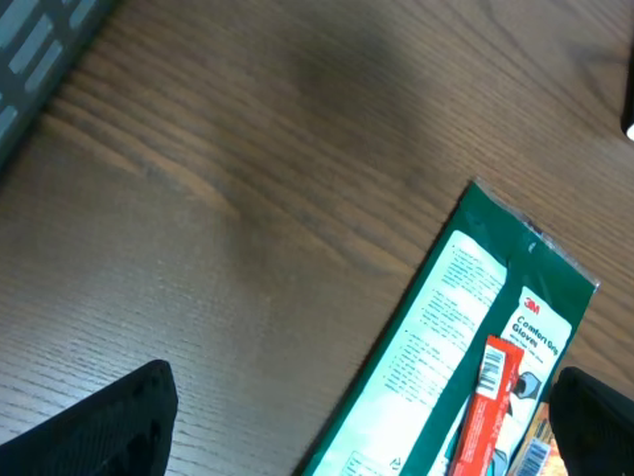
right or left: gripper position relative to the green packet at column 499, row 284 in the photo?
left

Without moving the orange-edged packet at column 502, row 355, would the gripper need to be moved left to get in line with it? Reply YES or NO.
NO

